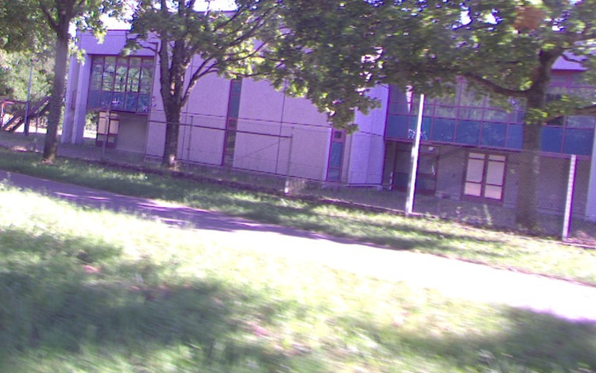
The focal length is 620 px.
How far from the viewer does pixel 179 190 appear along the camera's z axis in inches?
510

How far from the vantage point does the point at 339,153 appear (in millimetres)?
29278

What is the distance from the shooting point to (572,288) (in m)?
8.17

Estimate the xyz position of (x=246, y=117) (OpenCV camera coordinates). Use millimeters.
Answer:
(-2576, -3312, 30494)

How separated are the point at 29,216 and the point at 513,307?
5.48 meters

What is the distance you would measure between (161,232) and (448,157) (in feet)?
92.3

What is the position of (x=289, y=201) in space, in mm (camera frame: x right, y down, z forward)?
(-227, 339, 14771)

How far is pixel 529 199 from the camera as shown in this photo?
1506 cm

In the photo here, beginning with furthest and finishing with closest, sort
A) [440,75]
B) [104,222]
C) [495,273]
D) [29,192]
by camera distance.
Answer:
[440,75], [29,192], [495,273], [104,222]

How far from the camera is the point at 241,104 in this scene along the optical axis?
3065cm

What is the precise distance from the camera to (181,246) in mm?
6726

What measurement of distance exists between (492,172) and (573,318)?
27.7 m

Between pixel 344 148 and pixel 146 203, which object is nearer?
pixel 146 203

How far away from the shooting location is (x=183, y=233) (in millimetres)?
7733

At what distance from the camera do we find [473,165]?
110 ft

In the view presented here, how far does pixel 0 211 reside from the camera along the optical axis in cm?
725

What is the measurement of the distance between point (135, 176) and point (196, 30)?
4.22 metres

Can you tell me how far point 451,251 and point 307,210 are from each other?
4.25 m

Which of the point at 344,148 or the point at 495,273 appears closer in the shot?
the point at 495,273

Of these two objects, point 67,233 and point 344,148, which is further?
point 344,148

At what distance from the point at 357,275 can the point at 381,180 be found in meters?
26.9

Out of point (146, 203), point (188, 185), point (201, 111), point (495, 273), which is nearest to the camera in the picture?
point (495, 273)

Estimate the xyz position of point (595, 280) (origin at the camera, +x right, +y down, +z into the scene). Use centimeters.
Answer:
(378, 115, 874)
